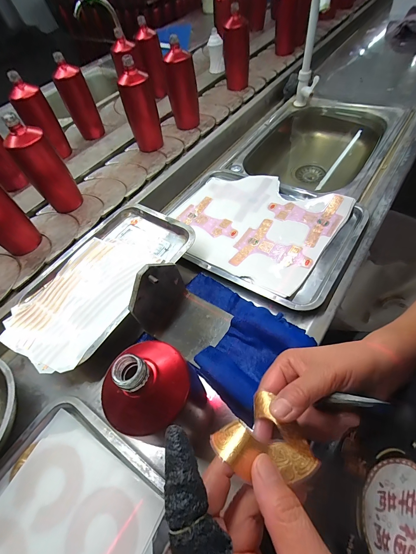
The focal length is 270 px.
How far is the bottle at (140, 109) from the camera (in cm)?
69.8
